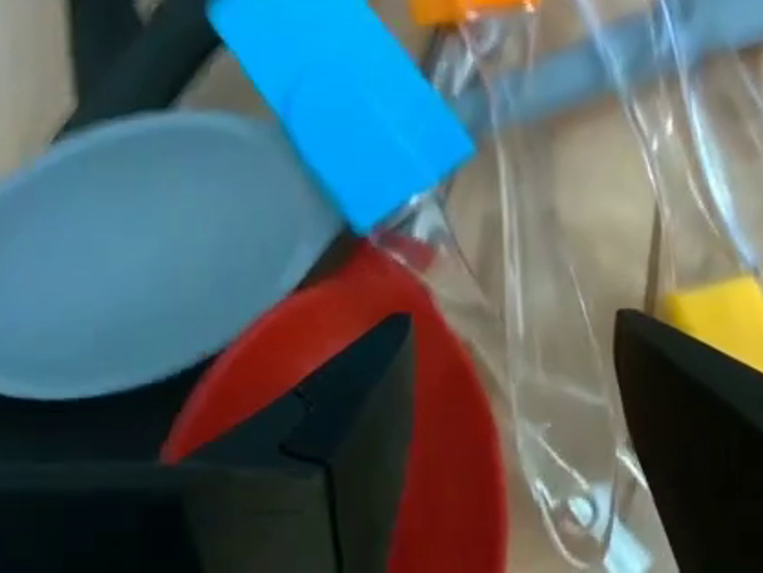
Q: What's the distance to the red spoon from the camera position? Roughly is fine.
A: Roughly 124 mm from the viewpoint.
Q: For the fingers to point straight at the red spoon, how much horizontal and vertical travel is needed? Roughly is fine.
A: The move is 14 mm left and 46 mm down.
